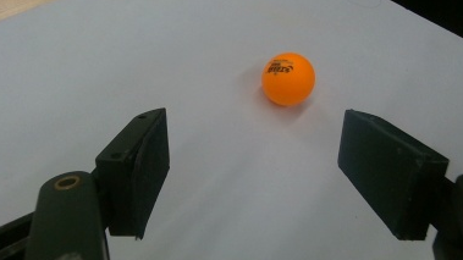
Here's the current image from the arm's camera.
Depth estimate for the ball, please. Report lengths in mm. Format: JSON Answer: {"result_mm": 187}
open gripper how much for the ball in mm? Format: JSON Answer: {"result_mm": 38}
